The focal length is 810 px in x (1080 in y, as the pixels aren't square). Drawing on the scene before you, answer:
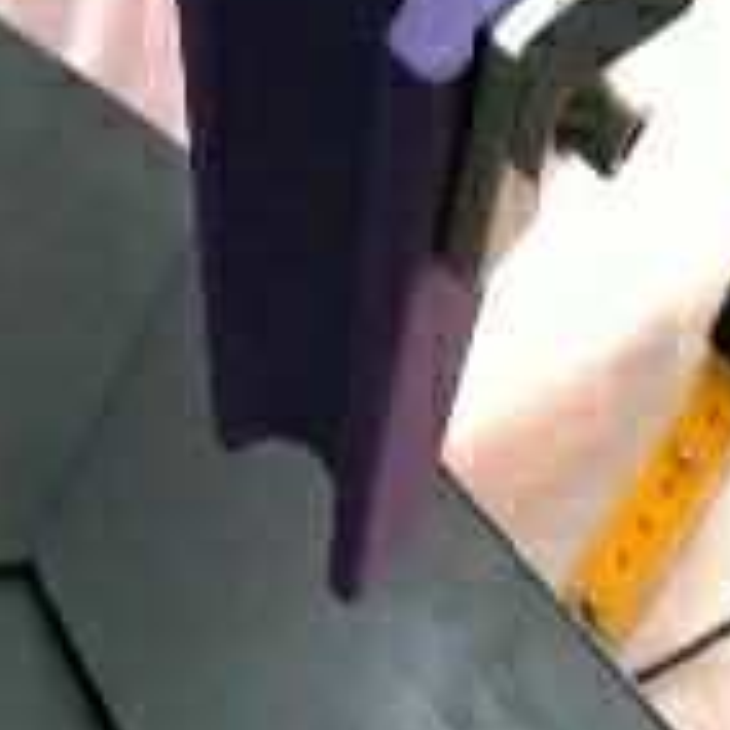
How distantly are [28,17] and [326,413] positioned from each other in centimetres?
65.1

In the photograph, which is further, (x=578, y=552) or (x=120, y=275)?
(x=578, y=552)

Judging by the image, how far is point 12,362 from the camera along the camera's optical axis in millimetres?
387

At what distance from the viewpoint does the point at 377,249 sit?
0.496 ft

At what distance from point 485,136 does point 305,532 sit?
12.38 inches

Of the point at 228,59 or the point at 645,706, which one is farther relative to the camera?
the point at 645,706

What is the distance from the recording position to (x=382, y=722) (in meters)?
0.385

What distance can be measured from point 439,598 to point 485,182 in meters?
0.306

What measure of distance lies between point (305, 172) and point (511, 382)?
0.378 meters

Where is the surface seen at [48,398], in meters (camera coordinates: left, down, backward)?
(0.164, 0.013, -0.408)

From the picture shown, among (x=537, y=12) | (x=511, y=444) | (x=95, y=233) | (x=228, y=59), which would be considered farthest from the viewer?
(x=511, y=444)

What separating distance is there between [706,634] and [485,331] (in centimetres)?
18.7

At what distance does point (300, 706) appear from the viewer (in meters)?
0.382

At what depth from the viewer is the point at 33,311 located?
40.1 cm

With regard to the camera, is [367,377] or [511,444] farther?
[511,444]

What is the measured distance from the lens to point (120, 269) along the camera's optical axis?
46.2 cm

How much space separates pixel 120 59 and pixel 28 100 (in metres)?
0.319

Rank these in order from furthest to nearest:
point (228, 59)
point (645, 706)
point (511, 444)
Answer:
point (511, 444), point (645, 706), point (228, 59)

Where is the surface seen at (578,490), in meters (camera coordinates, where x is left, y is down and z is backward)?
(-0.132, 0.058, -0.524)

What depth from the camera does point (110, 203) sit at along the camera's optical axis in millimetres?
456

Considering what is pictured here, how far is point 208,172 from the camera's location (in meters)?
0.181

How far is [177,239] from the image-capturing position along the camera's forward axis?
0.513 meters

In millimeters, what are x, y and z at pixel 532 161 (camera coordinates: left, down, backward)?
(-27, -24, -130)
